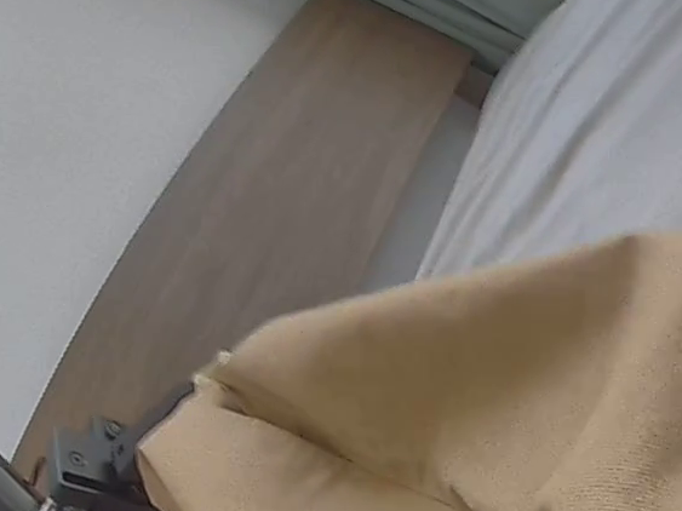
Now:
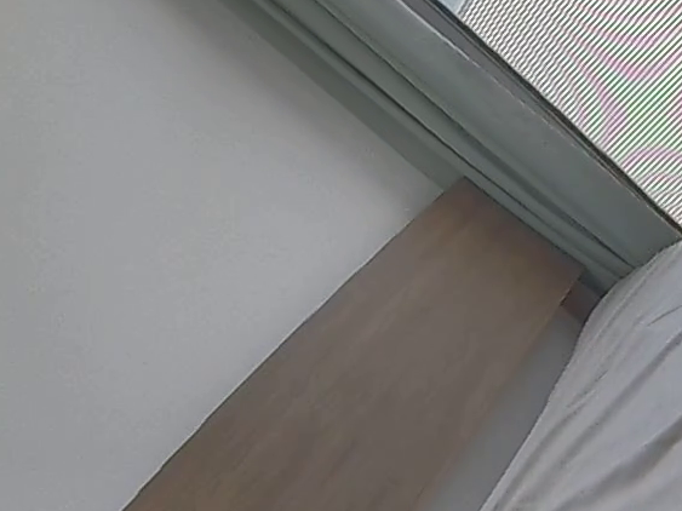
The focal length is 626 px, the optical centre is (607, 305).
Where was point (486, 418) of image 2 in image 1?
[396, 217]
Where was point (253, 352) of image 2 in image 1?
[143, 205]
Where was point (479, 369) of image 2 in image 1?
[380, 170]
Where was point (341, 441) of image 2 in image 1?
[248, 269]
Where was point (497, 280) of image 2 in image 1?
[384, 77]
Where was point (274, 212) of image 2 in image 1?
[136, 60]
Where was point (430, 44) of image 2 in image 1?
out of view
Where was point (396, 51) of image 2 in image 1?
out of view
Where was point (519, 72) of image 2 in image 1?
out of view
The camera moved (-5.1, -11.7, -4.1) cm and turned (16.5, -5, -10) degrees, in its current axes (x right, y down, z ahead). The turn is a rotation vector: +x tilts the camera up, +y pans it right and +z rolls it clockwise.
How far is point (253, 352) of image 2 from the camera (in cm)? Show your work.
Same point in image 1: (143, 205)
Lens distortion: too large to triangulate
Depth by eye ≈ 112.4 cm
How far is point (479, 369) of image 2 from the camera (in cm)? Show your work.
Same point in image 1: (380, 170)
Lens distortion: too large to triangulate
Depth by eye ≈ 131.6 cm
